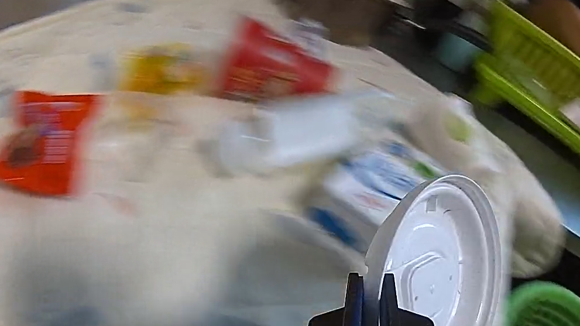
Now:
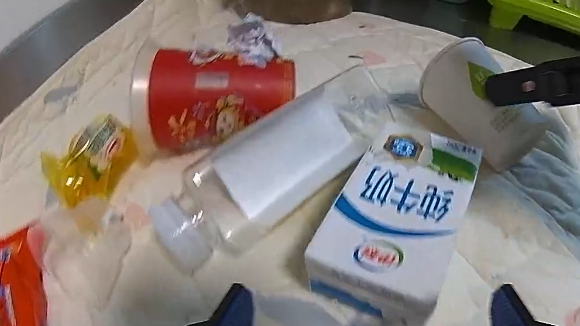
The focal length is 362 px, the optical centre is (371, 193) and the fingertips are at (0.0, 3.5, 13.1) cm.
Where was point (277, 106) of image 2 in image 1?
[315, 93]
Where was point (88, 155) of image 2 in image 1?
[162, 66]
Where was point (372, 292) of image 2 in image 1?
[364, 222]
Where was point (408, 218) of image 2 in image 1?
[397, 190]
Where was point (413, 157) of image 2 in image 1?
[405, 158]
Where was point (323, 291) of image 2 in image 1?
[321, 219]
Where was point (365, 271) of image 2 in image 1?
[364, 208]
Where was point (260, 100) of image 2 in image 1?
[306, 85]
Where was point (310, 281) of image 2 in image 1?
[313, 210]
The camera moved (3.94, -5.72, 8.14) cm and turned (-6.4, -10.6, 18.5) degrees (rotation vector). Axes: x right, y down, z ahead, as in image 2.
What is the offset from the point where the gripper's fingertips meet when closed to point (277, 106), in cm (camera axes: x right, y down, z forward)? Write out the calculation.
Match in image 1: (315, 93)
Lens distortion: small
Corrected for the turn = (315, 93) rotated by (6.4, 10.6, -18.5) degrees = (345, 64)
Shift in x = 345 − 277 = 68 px
Pixels from centre = 345 − 371 = -26 px
Depth = (focal length × move right − pixels from centre × move ahead) ÷ shift = (362 × 3.94 − (-26) × 8.14) ÷ 68 = (1426.28 − (-211.64)) ÷ 68 = 1637.92 ÷ 68 = 24.1 cm
Right of the camera ≈ -6.5 cm
Down from the camera ≈ -6.1 cm
Offset = (right, down, depth) − fingertips = (-6.5, -6.1, 24.1) − (0.0, 3.5, 13.1) = (-6.5, -9.6, 11.0) cm
Is that point where the fingertips would close? no
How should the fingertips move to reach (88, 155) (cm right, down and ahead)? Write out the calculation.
Match in image 1: (162, 66)
Lens distortion: too large to triangulate
Estimated depth ≈ 18.6 cm
Right of the camera ≈ -18.9 cm
Down from the camera ≈ -2.5 cm
Offset = (right, down, depth) − fingertips = (-18.9, -2.5, 18.6) − (0.0, 3.5, 13.1) = (-18.9, -6.0, 5.5) cm
Is that point where the fingertips would close? no
